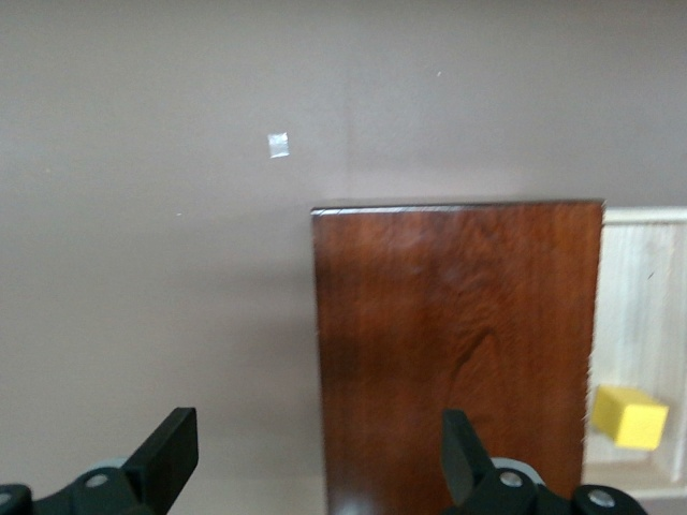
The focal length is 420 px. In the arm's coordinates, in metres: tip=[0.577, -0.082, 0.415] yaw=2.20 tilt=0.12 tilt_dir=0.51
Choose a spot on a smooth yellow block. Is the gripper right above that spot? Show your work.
Smooth yellow block: pixel (626, 413)
Where the gripper would land: (338, 283)
Gap right in the picture ≈ 0.305 m
Gap up in the picture ≈ -0.161 m
Picture right, in the arm's axes = (cos(yaw), sin(yaw)) = (cos(2.20), sin(2.20)) = (-0.589, 0.808)
Picture up, in the arm's axes = (-sin(yaw), cos(yaw)) = (-0.808, -0.589)
Move = gap right * picture right + gap up * picture up = 0.305 * (-0.589, 0.808) + (-0.161) * (-0.808, -0.589) = (-0.050, 0.341) m
Target = tip + move = (0.577, -0.082) + (-0.050, 0.341) = (0.527, 0.259) m
Distance to move = sqrt((-0.050)^2 + 0.341^2) = 0.345 m
Lined up (within 0.02 m)? 0.345 >= 0.02, so no
